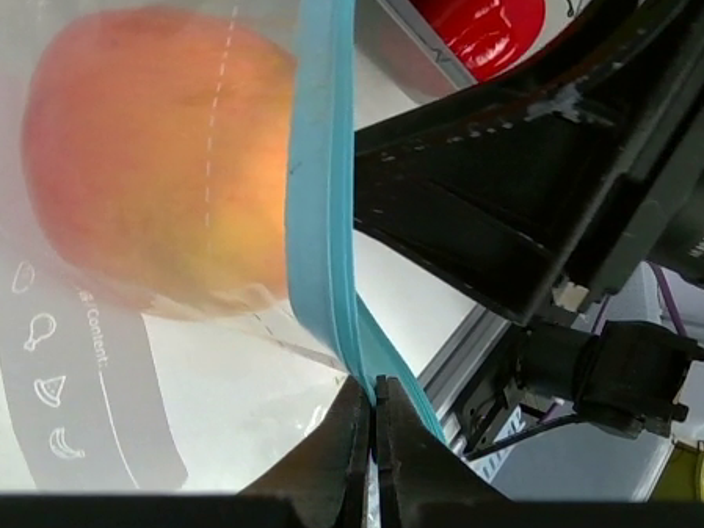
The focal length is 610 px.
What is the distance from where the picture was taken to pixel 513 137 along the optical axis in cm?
17.2

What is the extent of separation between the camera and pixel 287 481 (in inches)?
3.10

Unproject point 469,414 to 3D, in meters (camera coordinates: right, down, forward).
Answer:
(0.098, 0.126, 0.498)

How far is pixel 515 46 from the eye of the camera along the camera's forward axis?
34.5 centimetres

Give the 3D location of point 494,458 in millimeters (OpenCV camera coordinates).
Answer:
(134, 182, 554)

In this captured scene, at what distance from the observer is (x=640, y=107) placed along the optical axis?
15.4cm

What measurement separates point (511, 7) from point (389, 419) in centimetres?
29.6

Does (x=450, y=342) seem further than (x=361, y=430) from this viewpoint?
Yes

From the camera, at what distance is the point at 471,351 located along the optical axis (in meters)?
0.494

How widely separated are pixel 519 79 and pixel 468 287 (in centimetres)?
6.2

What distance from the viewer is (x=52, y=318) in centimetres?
26.6

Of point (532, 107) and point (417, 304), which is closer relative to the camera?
point (532, 107)

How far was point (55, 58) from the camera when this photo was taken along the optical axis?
249mm

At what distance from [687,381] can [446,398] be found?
178mm

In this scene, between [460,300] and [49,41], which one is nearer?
[49,41]

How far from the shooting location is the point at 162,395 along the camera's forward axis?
0.308 metres
